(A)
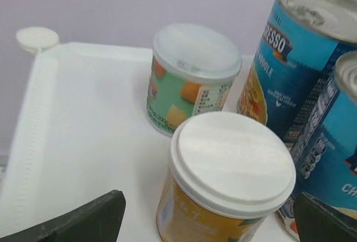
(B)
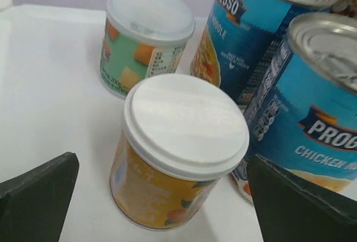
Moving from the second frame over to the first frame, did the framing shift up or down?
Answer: up
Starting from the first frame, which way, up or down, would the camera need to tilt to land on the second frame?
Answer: down
